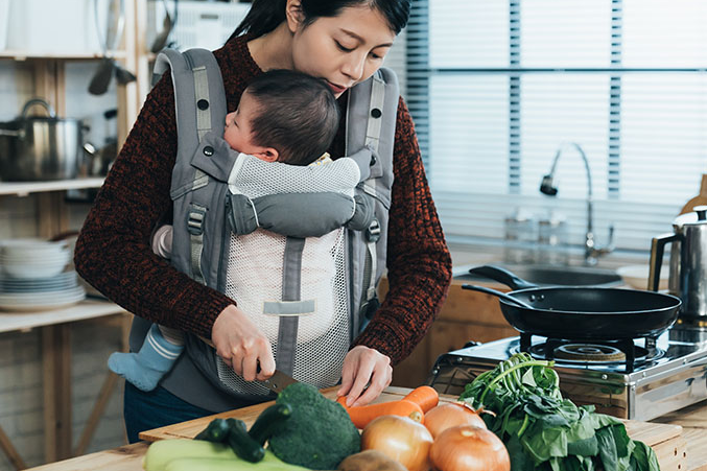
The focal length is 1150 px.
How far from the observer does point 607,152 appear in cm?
395

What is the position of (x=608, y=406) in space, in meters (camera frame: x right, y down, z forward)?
(0.42, 0.29, 1.91)

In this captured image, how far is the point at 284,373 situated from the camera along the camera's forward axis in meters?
1.83

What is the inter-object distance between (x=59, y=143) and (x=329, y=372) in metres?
2.03

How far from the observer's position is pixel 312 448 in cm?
133

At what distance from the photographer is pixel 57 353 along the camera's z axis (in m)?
4.18

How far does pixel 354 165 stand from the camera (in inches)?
74.3

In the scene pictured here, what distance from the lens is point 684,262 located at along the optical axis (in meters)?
2.47

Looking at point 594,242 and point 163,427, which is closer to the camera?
point 163,427

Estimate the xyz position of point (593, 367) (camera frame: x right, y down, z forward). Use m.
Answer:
(0.41, 0.22, 1.96)

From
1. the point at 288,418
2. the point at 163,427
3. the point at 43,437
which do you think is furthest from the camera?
the point at 43,437

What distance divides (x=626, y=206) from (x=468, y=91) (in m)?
0.77

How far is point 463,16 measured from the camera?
4.28 m

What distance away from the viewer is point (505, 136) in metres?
4.21

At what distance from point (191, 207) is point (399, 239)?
40cm

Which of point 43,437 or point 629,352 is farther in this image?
point 43,437

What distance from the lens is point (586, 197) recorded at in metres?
4.02

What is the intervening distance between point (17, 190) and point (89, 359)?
3.12ft

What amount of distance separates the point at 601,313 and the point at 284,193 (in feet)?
1.87

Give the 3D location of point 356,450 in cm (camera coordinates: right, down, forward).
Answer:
(0, 25, 136)

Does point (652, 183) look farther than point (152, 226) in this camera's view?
Yes

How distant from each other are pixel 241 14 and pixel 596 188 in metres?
1.46

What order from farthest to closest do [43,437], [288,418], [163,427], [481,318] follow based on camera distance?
[43,437], [481,318], [163,427], [288,418]
